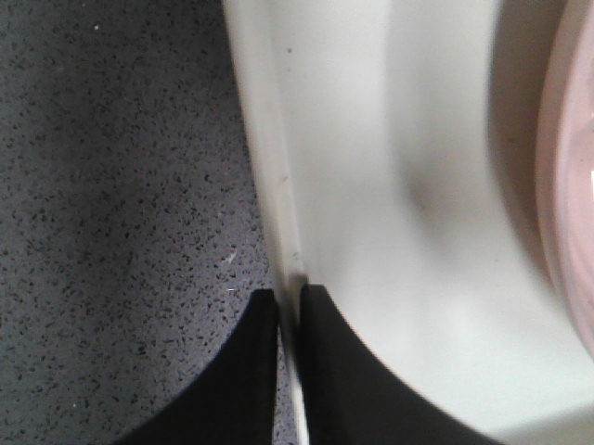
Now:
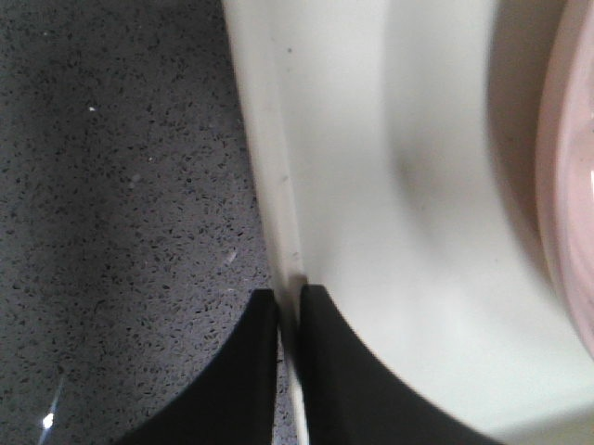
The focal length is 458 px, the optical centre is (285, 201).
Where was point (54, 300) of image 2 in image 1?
[92, 51]
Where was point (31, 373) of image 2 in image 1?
[64, 122]
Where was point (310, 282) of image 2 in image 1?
moved
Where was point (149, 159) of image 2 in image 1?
out of view
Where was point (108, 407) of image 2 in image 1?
[140, 167]
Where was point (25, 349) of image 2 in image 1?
[60, 97]
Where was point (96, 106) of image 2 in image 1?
out of view
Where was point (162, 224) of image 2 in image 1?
out of view
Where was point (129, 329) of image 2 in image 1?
[166, 90]
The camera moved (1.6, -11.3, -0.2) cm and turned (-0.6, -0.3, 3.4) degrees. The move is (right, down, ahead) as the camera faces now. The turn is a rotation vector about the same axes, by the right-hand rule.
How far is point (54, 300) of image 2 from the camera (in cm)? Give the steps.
Match in image 1: (92, 51)
Lens distortion: small
With the camera's turn undone = (92, 51) rotated by (0.6, 0.3, -3.4) degrees = (85, 58)
Shift in y = 58 - 300 = -242 px
Pixels from centre = 58 - 201 = -143 px
Depth = (focal length × move down - pixels from centre × move ahead) / shift = (458 × (-11.3) - (-143) × (-0.2)) / (-242) = (-5175.4 - 28.6) / (-242) = -5204 / (-242) = 21.5 cm
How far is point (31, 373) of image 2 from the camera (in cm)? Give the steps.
Match in image 1: (64, 122)
Lens distortion: small
With the camera's turn undone = (64, 122) rotated by (0.6, 0.3, -3.4) degrees = (62, 130)
Shift in y = 130 - 373 = -243 px
Pixels from centre = 130 - 201 = -71 px
Depth = (focal length × move down - pixels from centre × move ahead) / shift = (458 × (-11.3) - (-71) × (-0.2)) / (-243) = (-5175.4 - 14.2) / (-243) = -5189.6 / (-243) = 21.4 cm
